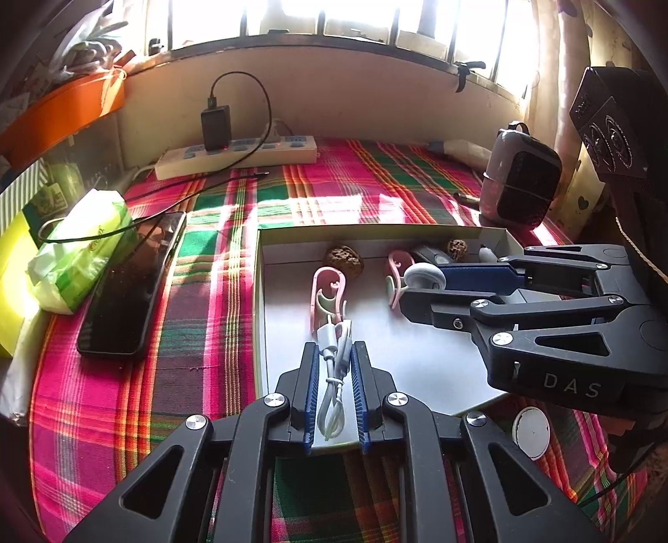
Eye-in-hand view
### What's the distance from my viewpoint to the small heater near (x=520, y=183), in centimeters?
24.1 cm

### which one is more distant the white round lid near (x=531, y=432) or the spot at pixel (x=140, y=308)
the spot at pixel (x=140, y=308)

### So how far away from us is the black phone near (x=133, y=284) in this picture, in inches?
6.5 in

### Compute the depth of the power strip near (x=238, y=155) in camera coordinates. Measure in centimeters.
31.9 cm

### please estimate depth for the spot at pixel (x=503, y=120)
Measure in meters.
0.449 m

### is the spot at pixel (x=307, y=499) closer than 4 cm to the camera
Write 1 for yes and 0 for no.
0

